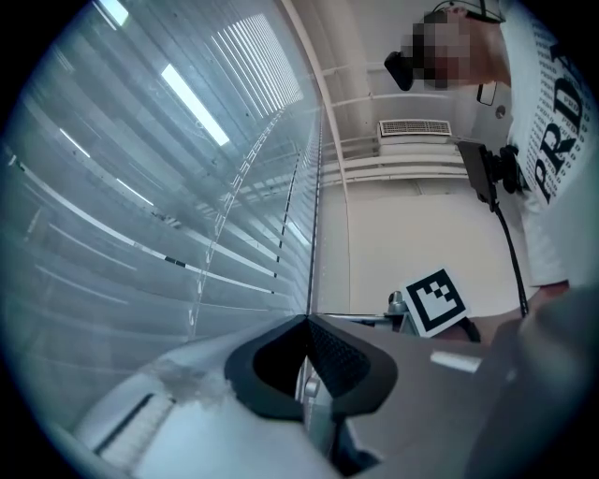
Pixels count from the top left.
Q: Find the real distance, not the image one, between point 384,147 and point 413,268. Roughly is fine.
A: I get 1.41 metres.
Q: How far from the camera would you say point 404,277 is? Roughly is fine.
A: Approximately 1.28 metres.
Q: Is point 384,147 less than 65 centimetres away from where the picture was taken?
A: nope
